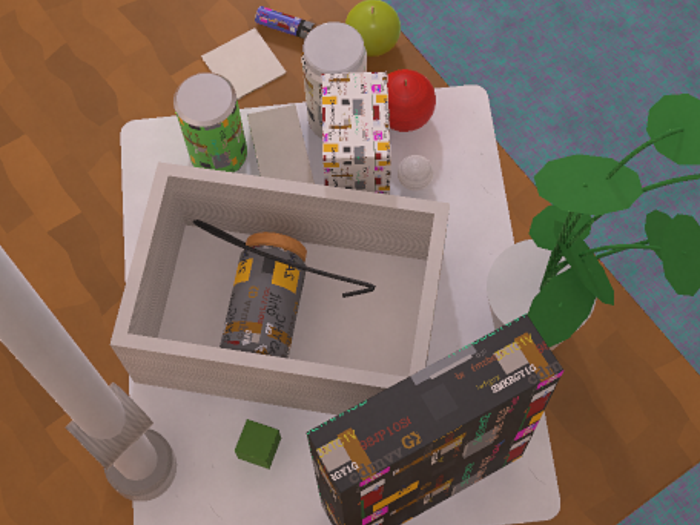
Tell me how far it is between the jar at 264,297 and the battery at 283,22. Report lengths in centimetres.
about 38 centimeters
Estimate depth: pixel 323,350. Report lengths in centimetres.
about 121 centimeters
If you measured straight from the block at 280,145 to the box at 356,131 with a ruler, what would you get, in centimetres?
about 17 centimeters
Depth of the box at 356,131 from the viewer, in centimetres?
about 114 centimeters
